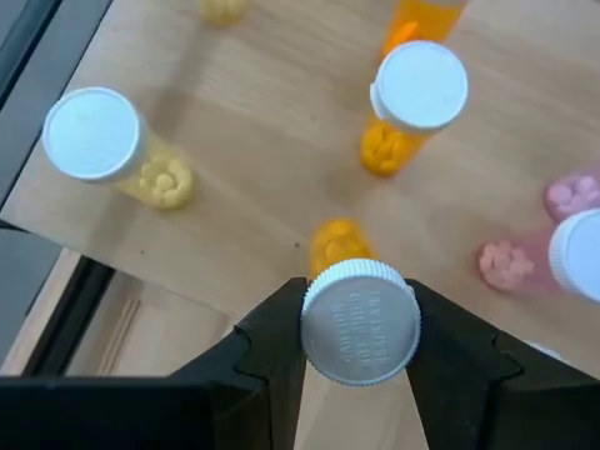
Q1. What depth does the camera see the orange-yellow bottle at (358, 320) at?
A1. 8.4 cm

Q2. Less than 8 cm from the camera: is that where the spot at pixel (156, 219) is?
A2. no

Q3. Along the viewing direction, how far away is the spot at pixel (336, 330)?
A3. 8.4 cm

Q4. Is distance camera to the spot at pixel (399, 249) smaller than 30 cm?
A4. yes

Q5. Of the spot at pixel (380, 229) and the spot at pixel (421, 301), which is a longer way from the camera?
A5. the spot at pixel (380, 229)

